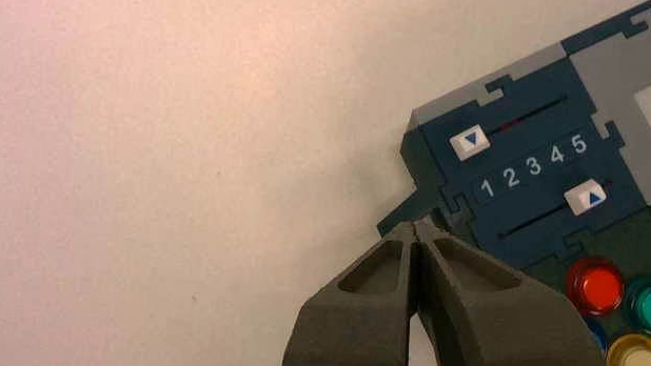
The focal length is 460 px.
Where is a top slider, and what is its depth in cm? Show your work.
Location: (469, 142)
Opposite edges: (454, 150), (486, 134)
Apparent span = √((486 − 454)² + (150 − 134)²) = 36 px
Real span ≈ 1.9 cm
Distance from the camera = focal length × real span ÷ apparent span = 460 × 1.9 ÷ 36 = 24.3 cm
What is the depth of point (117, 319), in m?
0.337
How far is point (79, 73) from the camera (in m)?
0.359
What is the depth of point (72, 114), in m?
0.355
